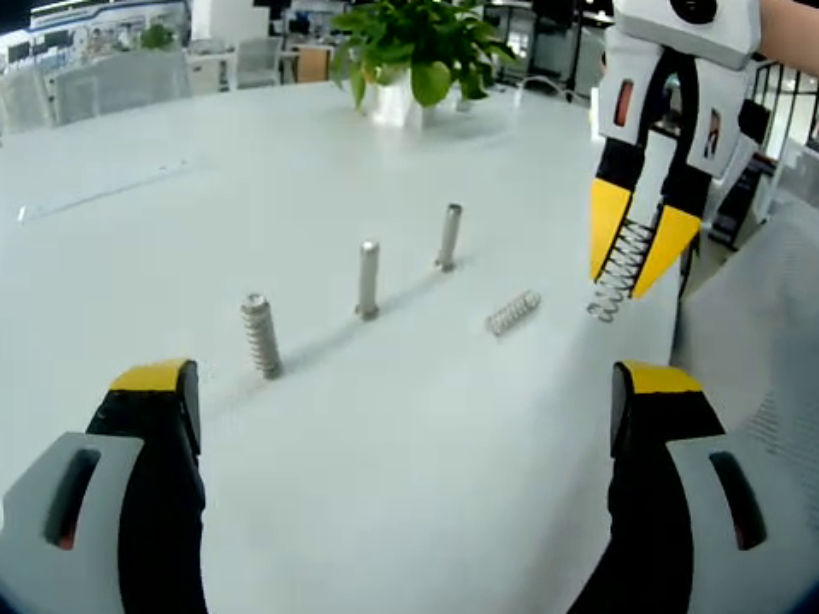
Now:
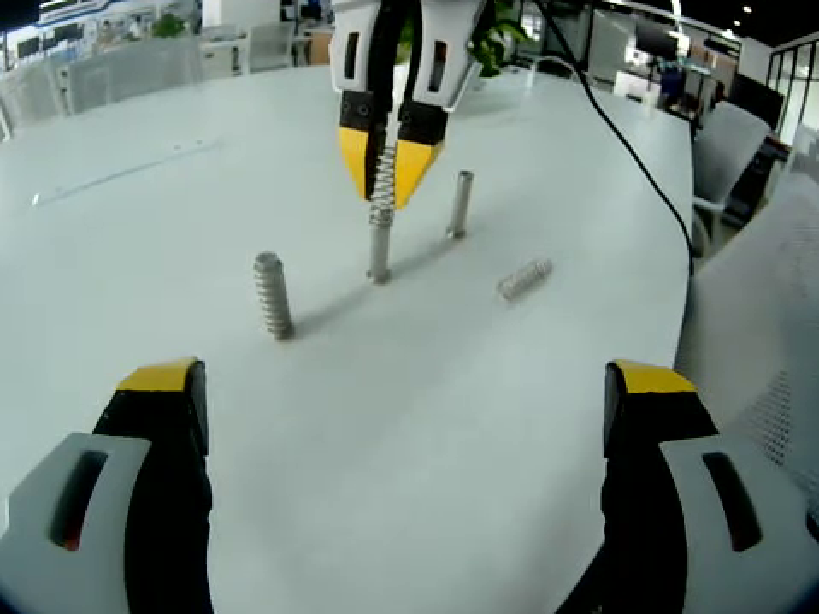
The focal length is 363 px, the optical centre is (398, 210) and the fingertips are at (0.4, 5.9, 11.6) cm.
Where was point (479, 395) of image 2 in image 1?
[468, 431]
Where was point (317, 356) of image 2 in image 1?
[306, 392]
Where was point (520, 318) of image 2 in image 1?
[508, 353]
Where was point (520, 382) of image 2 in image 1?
[509, 416]
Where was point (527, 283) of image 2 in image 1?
[516, 317]
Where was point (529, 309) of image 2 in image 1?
[517, 343]
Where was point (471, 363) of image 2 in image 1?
[460, 399]
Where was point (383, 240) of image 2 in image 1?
[371, 274]
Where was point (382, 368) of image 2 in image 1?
[372, 406]
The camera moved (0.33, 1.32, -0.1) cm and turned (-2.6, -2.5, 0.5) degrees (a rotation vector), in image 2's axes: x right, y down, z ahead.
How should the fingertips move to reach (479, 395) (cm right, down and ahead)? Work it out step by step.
Same point in image 1: (468, 431)
Lens distortion: too large to triangulate
Depth by eye ≈ 17.4 cm
Right of the camera ≈ 4.4 cm
Down from the camera ≈ 10.0 cm
From the fingertips = (right, down, depth) − fingertips = (4.4, 10.0, 17.4) − (0.4, 5.9, 11.6) = (4.0, 4.1, 5.8) cm
If I closed now, would that point be between the fingertips? no
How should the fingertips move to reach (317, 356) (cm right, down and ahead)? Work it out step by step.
Same point in image 1: (306, 392)
Lens distortion: too large to triangulate
Depth by eye ≈ 19.1 cm
Right of the camera ≈ -4.6 cm
Down from the camera ≈ 8.3 cm
From the fingertips = (right, down, depth) − fingertips = (-4.6, 8.3, 19.1) − (0.4, 5.9, 11.6) = (-5.0, 2.4, 7.5) cm
If I closed now, would that point be between the fingertips? no
